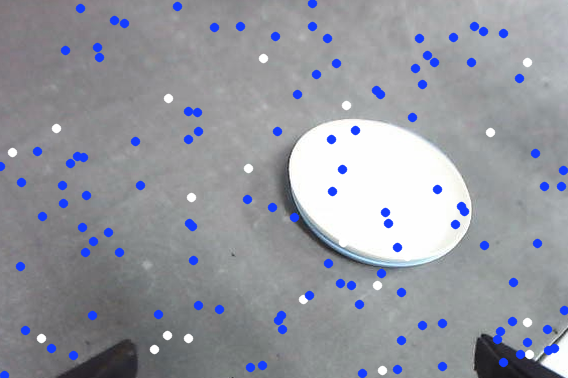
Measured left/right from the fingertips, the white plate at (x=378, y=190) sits 3.1 inches to the right.
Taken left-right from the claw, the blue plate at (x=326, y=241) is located 0.7 inches to the right.
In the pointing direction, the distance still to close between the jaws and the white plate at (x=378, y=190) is 15.7 inches.
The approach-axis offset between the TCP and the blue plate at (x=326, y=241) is 12.8 inches.
